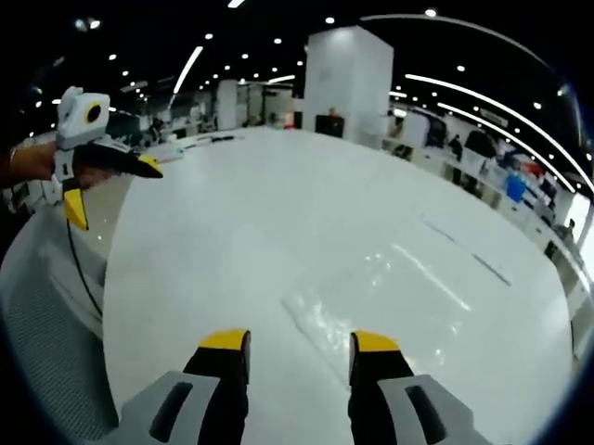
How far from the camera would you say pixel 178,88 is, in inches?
135.1 in.
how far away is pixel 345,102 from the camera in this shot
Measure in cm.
206.0 cm.
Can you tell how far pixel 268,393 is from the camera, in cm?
12.1 cm.
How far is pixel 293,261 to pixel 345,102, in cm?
260.7 cm.
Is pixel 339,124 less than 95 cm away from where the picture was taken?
No.
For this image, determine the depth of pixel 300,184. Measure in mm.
456 mm.
